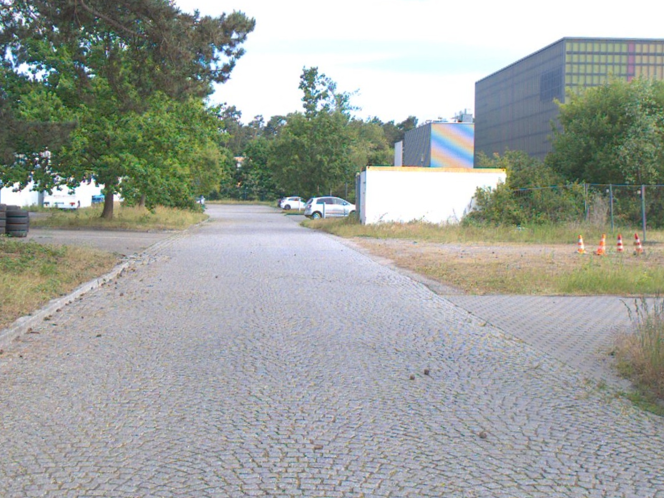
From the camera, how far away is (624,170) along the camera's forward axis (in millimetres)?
43742

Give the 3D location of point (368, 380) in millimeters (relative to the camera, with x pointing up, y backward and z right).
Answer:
(-1087, -8895, 311)

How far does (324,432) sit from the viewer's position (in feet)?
22.3

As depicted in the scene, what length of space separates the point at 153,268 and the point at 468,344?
1193cm

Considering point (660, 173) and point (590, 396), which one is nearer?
point (590, 396)

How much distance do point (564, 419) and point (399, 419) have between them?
1.29 metres

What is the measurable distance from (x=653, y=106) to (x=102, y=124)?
2402 cm

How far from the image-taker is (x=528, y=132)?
217 ft

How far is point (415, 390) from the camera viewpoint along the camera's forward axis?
8.49 metres

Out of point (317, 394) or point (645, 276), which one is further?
point (645, 276)

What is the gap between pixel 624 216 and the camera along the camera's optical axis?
144ft

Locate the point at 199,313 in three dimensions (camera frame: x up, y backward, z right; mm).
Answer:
(-822, -13391, -1769)

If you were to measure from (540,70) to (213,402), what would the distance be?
5895 cm

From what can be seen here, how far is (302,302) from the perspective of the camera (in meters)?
14.9

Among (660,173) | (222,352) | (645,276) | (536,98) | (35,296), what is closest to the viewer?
(222,352)

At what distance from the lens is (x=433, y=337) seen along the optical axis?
458 inches

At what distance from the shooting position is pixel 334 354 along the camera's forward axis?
10330mm

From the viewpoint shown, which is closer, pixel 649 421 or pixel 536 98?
pixel 649 421

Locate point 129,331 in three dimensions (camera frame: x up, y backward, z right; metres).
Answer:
(-0.91, -11.52, -2.33)

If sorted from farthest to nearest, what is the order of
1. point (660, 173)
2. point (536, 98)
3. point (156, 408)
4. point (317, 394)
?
1. point (536, 98)
2. point (660, 173)
3. point (317, 394)
4. point (156, 408)

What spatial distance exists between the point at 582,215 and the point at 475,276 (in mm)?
22568

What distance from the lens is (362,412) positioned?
7475 millimetres

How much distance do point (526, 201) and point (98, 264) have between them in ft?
92.6
